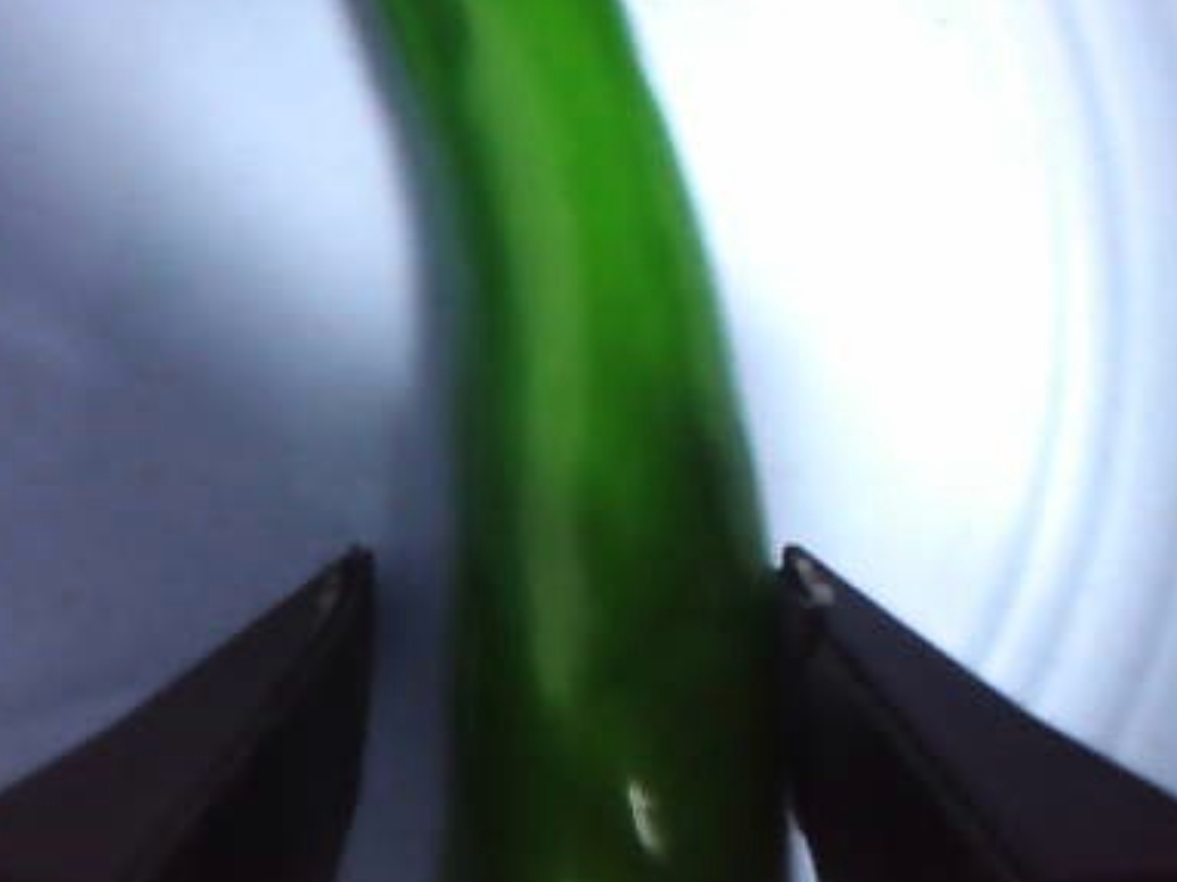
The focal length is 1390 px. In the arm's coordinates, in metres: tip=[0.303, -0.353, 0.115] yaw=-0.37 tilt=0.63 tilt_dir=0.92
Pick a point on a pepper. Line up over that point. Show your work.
Pepper: pixel (570, 345)
Where the gripper would land: (575, 597)
Gap right in the picture: about -0.001 m
Gap up in the picture: about 0.024 m
Picture right, in the arm's axes = (cos(yaw), sin(yaw)) = (cos(-0.37), sin(-0.37)) = (0.932, -0.362)
Picture up, in the arm's axes = (-sin(yaw), cos(yaw)) = (0.362, 0.932)
Move = gap right * picture right + gap up * picture up = -0.001 * (0.932, -0.362) + 0.024 * (0.362, 0.932) = (0.008, 0.023) m
Target = tip + move = (0.303, -0.353) + (0.008, 0.023) = (0.311, -0.330) m
Distance to move = sqrt(0.008^2 + 0.023^2) = 0.024 m
Lined up before moving (within 0.02 m)? 0.024 >= 0.02, so no
